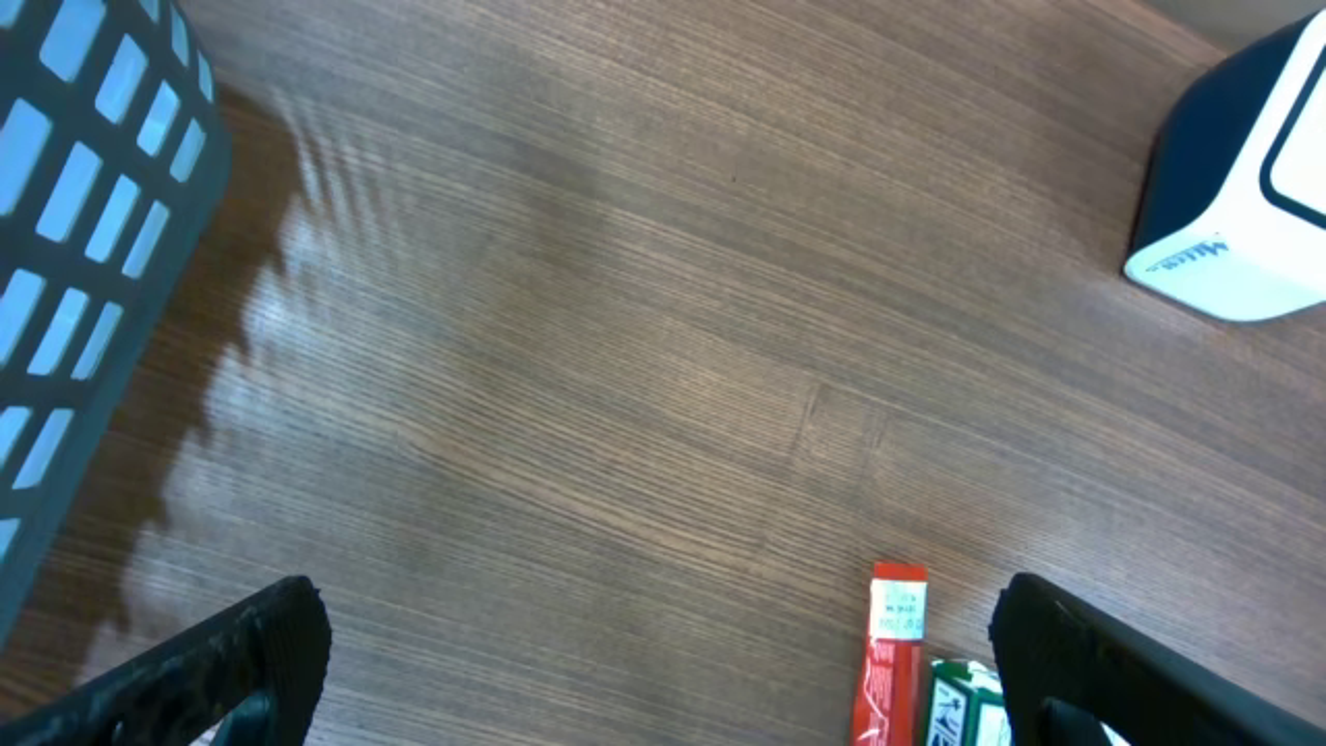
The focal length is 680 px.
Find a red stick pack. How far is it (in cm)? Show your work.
Location: (896, 624)
Edges: (865, 653), (921, 659)
Size in the image = √((921 − 865)² + (659 − 653)²) = 56 px
Physical size ≈ 2.6 cm
Depth = focal length × physical size / size in the image = 680 × 2.6 / 56 = 31.6 cm
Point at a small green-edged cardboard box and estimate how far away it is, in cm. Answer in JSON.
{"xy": [968, 718], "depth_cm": 27.4}
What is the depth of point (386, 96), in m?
0.299
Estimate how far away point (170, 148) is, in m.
0.221
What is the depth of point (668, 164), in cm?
31.9
